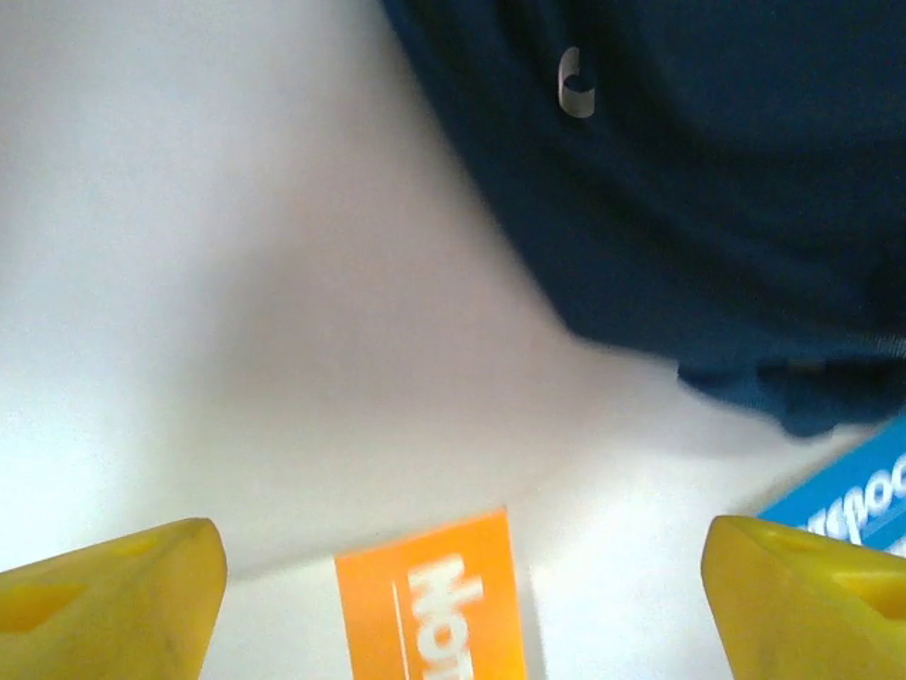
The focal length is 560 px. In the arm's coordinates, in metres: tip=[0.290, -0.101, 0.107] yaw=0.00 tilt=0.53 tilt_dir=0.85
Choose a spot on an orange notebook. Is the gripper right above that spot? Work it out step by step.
Orange notebook: at (433, 609)
Going straight down, the gripper lands at: (360, 433)
Error right in the picture ≈ 0.023 m
Error up in the picture ≈ -0.065 m
Picture right, in the arm's axes = (cos(yaw), sin(yaw)) = (cos(0.00), sin(0.00)) = (1.000, 0.000)
Picture up, in the arm's axes = (-sin(yaw), cos(yaw)) = (0.000, 1.000)
Move = error right * picture right + error up * picture up = 0.023 * (1.000, 0.000) + (-0.065) * (0.000, 1.000) = (0.023, -0.065) m
Goal = tip + move = (0.290, -0.101) + (0.023, -0.065) = (0.313, -0.166) m
Distance to move = sqrt(0.023^2 + (-0.065)^2) = 0.069 m
Lined up (within 0.02 m)? 0.069 >= 0.02, so no
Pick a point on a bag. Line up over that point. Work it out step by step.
Bag: at (680, 184)
Going straight down, the gripper lands at: (360, 433)
Error right in the picture ≈ 0.086 m
Error up in the picture ≈ 0.074 m
Picture right, in the arm's axes = (cos(yaw), sin(yaw)) = (cos(0.00), sin(0.00)) = (1.000, 0.000)
Picture up, in the arm's axes = (-sin(yaw), cos(yaw)) = (0.000, 1.000)
Move = error right * picture right + error up * picture up = 0.086 * (1.000, 0.000) + 0.074 * (0.000, 1.000) = (0.086, 0.074) m
Goal = tip + move = (0.290, -0.101) + (0.086, 0.074) = (0.376, -0.027) m
Distance to move = sqrt(0.086^2 + 0.074^2) = 0.113 m
Already lined up (within 0.02 m)? 0.113 >= 0.02, so no
